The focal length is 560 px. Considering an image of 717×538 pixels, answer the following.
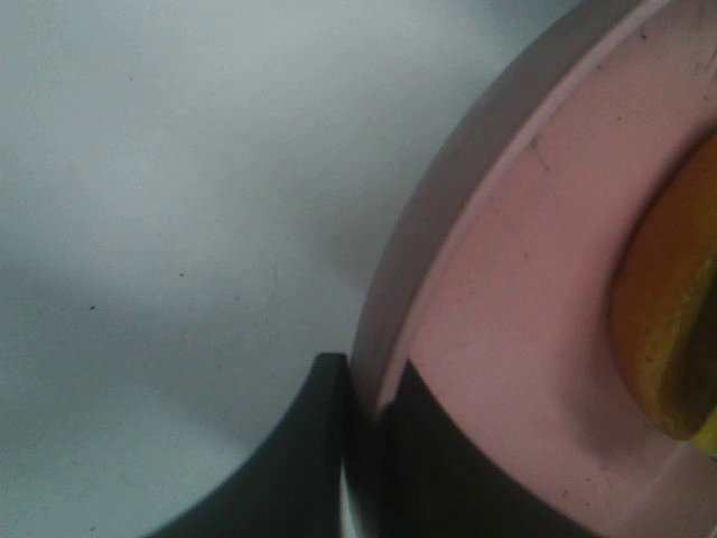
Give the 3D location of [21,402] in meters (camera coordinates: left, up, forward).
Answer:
(0.123, -0.056, 0.207)

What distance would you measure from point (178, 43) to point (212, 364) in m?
0.129

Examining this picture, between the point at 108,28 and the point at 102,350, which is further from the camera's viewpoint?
the point at 102,350

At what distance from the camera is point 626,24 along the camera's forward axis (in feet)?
0.270

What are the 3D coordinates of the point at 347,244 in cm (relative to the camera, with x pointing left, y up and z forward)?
(0.5, 0.2, 25.3)

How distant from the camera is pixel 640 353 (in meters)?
0.142

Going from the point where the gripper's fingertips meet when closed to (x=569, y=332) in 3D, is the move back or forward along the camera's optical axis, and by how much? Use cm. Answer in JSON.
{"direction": "forward", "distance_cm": 2.1}

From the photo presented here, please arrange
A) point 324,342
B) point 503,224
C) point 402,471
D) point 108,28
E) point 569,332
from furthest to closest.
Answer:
point 324,342 → point 108,28 → point 569,332 → point 503,224 → point 402,471

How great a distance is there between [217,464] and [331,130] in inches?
6.31

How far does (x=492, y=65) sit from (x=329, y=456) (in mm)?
223

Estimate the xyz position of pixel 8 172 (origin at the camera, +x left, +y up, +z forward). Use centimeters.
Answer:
(11.2, 2.4, 18.0)

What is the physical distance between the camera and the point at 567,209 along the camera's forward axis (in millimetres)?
126

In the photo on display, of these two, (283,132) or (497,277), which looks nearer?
(497,277)

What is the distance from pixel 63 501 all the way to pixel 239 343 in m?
0.092

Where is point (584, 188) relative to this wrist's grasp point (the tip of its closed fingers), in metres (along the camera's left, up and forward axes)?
(-0.050, 0.045, 0.005)

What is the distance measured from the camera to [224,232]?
0.223 meters

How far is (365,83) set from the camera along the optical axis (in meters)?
0.231

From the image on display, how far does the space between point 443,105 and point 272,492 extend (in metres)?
0.213

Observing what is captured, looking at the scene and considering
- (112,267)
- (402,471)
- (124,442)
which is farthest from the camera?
(124,442)

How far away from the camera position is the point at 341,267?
0.840 feet

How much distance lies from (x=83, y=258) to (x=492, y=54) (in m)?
0.192

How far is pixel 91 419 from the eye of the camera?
0.728 ft

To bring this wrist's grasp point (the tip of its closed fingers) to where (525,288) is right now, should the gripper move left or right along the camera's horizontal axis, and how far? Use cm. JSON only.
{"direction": "right", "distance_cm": 3.8}

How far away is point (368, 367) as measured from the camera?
0.098m

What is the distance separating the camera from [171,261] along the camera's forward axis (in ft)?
0.709

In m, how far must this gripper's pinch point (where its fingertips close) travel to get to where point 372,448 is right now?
0.026

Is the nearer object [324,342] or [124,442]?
[124,442]
